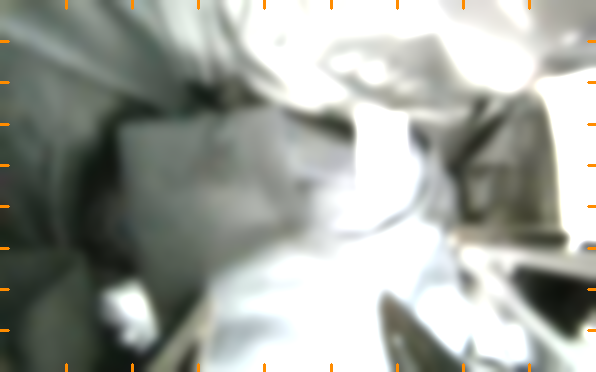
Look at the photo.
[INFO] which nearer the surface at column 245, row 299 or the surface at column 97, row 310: the surface at column 97, row 310
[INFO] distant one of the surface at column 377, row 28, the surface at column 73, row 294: the surface at column 377, row 28
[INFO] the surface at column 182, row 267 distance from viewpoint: 9.1 cm
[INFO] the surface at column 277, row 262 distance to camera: 11.6 cm
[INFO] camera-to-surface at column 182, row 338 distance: 7.0 cm
